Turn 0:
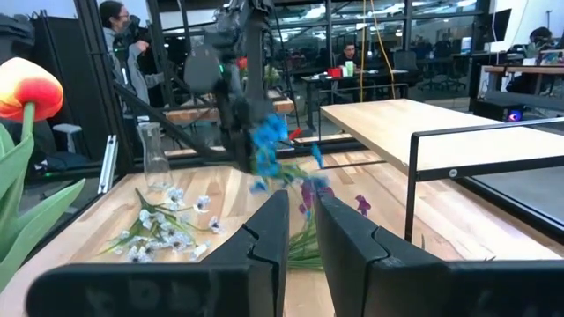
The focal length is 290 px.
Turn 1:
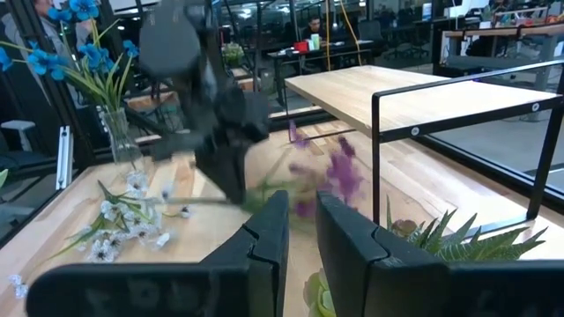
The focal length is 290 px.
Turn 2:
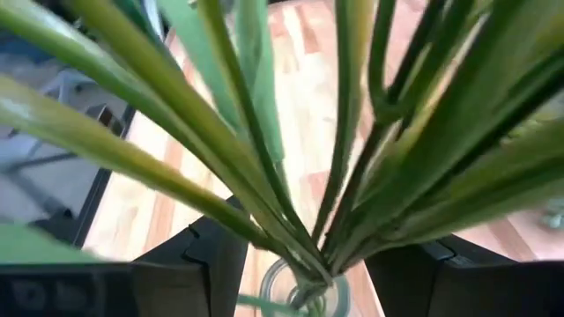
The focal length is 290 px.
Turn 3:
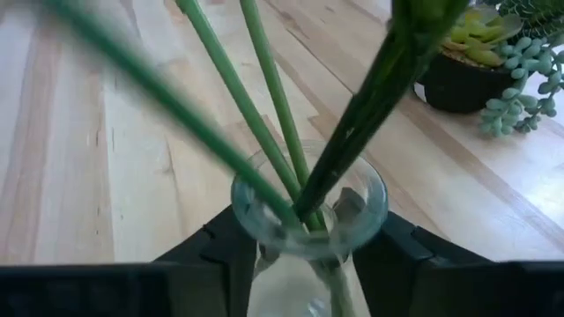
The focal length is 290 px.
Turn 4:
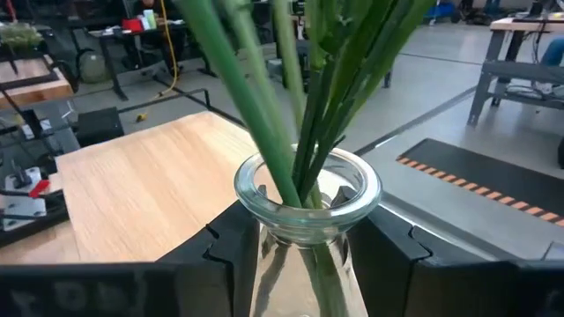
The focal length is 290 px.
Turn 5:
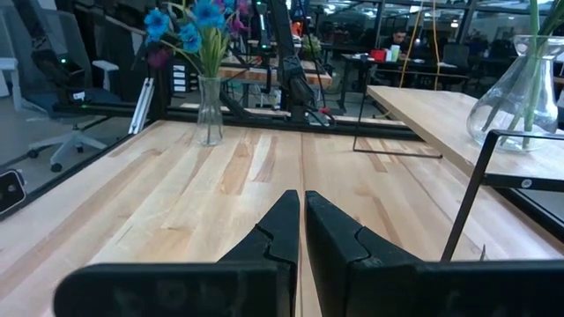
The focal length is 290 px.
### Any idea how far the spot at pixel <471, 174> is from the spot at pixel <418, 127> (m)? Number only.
0.12

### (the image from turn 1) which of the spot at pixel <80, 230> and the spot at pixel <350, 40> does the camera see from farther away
spot at pixel <350, 40>

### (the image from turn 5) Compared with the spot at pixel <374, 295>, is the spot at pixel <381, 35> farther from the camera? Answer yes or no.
Yes.

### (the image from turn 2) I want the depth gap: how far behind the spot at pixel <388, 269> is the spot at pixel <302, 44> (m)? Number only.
0.45

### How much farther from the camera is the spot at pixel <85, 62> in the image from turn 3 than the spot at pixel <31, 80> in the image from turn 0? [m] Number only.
0.16

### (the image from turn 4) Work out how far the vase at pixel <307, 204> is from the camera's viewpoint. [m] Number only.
0.09

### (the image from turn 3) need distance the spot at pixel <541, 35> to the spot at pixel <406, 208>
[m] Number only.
0.16

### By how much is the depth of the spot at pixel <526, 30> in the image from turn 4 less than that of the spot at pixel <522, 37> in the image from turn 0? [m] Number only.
1.41

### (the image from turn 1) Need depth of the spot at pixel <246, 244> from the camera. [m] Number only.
0.07

